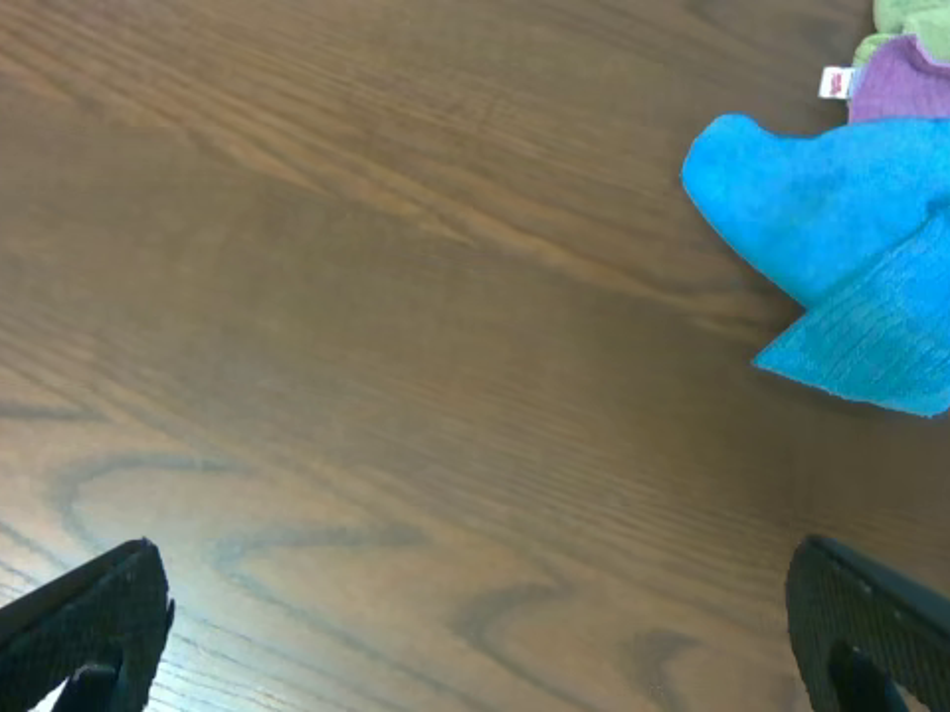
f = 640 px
Which way to the blue cloth at <810, 200> from the tool tip, left or right? Right
What's the remaining forward stroke to the blue cloth at <810, 200>? In centimeters, please. ~33.4cm
